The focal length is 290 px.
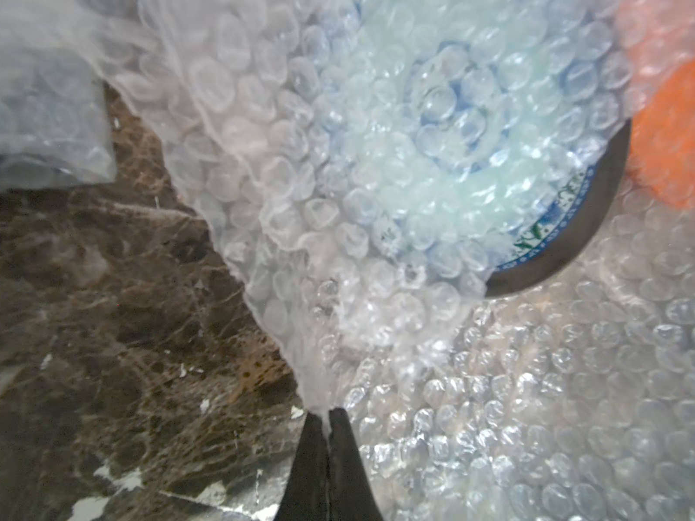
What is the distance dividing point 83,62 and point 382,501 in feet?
0.560

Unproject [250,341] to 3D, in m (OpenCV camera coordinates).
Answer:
(-0.036, 0.027, 0.103)

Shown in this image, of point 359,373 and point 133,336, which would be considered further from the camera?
point 359,373

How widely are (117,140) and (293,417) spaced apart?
0.108 m

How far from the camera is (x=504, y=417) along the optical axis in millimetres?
134

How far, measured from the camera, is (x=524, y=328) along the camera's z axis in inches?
5.26

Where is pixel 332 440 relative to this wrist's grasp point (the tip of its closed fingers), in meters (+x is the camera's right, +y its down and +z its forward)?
(0.004, -0.005, -0.016)

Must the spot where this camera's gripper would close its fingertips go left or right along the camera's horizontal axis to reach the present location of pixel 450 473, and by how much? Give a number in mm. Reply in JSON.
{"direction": "right", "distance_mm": 53}

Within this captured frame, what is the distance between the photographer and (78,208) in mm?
82

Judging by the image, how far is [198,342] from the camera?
96mm

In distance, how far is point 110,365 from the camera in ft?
0.278

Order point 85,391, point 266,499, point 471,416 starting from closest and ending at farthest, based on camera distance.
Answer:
point 85,391 < point 266,499 < point 471,416

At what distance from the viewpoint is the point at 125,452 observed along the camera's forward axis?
3.38 inches

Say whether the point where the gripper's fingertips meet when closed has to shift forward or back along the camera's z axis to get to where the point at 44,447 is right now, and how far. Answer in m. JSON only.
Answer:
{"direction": "back", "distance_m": 0.018}

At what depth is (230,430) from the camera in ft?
0.326

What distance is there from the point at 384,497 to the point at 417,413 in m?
0.035

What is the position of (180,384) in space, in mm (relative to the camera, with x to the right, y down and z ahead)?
(-56, 39, 93)

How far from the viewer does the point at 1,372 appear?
0.073 meters

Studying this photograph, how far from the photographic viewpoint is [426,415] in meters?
0.129

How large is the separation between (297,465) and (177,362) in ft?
0.171

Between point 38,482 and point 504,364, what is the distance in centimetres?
16.7

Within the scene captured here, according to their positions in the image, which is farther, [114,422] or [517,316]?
[517,316]

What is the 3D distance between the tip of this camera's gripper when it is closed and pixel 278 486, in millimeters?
35

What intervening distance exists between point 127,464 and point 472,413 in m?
0.131

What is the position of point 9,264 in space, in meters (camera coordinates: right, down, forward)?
(-0.096, 0.001, 0.075)

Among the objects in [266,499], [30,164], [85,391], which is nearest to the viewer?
[30,164]
